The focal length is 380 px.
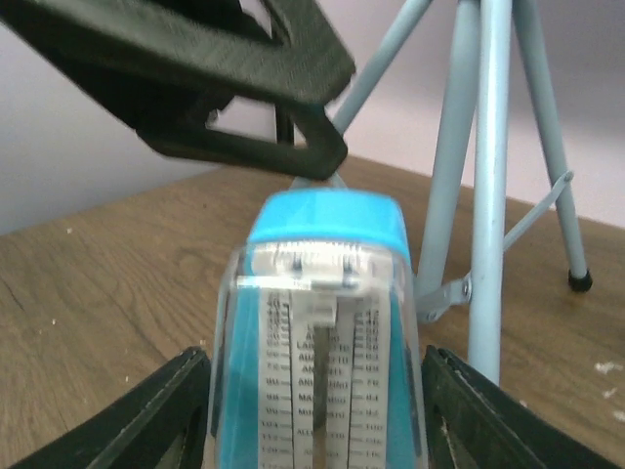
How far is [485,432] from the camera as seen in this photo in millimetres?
62

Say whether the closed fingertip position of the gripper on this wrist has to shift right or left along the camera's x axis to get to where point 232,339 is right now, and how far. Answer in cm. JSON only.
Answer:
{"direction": "left", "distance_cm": 1.8}

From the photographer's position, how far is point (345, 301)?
0.079 meters

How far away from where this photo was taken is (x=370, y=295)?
8.0 cm

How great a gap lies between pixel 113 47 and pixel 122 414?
75mm

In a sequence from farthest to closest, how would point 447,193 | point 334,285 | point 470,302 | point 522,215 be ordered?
point 522,215, point 447,193, point 470,302, point 334,285

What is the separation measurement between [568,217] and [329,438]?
1.054ft

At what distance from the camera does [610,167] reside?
1.585 ft

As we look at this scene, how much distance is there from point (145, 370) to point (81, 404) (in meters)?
0.046

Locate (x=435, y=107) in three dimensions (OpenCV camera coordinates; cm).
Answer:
(20.2, -20.5, 61.5)

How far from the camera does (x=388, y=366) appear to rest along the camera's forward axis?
80 millimetres

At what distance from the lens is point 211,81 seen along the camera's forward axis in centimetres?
8.5

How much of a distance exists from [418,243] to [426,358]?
1.264 feet

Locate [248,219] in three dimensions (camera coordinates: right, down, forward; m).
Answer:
(-0.085, -0.021, 0.525)

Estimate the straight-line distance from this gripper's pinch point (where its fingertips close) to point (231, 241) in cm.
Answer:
39.0

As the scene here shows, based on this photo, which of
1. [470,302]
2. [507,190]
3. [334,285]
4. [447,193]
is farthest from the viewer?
[507,190]

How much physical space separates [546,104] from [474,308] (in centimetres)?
16.9

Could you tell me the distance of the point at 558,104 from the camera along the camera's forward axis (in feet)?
1.633

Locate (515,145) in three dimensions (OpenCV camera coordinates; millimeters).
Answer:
(299, -130, 552)

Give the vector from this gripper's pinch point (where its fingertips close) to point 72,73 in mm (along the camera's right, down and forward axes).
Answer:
(-73, -83, 18)

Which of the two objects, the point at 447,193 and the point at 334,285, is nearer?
the point at 334,285

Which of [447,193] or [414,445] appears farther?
[447,193]

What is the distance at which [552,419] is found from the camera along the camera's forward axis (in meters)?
0.260

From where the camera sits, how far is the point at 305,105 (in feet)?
0.282

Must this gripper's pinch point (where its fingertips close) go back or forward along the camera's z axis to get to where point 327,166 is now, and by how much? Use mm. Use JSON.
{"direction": "forward", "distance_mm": 30}

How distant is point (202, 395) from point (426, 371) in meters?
0.054

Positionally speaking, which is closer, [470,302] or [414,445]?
[414,445]
